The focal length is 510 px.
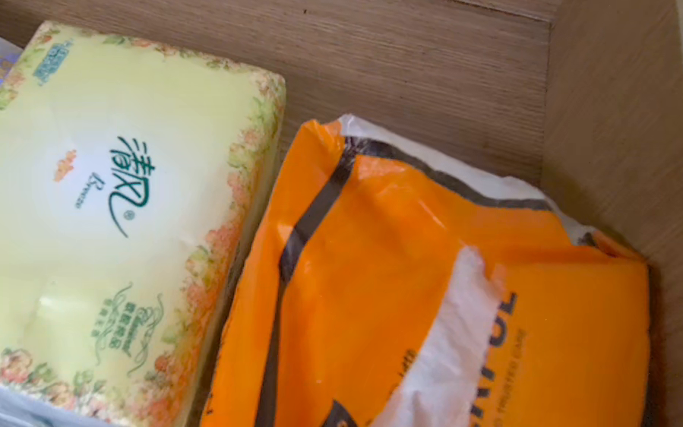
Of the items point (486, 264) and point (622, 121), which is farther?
point (622, 121)

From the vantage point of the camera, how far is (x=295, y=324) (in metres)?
0.110

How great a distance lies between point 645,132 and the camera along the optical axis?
174 mm

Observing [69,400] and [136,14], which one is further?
[136,14]

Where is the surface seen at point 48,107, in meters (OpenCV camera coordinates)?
(-0.092, -0.031, 0.151)

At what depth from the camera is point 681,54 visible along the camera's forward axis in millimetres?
170

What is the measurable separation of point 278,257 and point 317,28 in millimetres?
185

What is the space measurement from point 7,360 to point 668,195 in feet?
0.564

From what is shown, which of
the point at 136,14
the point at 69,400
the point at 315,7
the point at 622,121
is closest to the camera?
the point at 69,400

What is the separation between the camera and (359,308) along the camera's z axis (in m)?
0.116

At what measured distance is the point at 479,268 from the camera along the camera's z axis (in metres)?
0.125

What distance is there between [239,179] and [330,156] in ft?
0.100

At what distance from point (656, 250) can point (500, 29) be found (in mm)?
174

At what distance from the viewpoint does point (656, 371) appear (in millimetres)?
130

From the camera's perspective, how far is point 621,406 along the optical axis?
11.6 centimetres

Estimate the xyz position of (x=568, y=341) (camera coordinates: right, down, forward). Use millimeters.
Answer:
(47, 27, 120)

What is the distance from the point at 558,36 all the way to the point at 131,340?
24.6 cm

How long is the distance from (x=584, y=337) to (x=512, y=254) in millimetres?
22

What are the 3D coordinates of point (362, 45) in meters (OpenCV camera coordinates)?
(0.007, -0.075, 0.274)

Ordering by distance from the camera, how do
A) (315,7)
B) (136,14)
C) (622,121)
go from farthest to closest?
(315,7)
(136,14)
(622,121)

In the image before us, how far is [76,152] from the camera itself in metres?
0.143

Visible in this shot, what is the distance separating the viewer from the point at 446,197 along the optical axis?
13.6cm
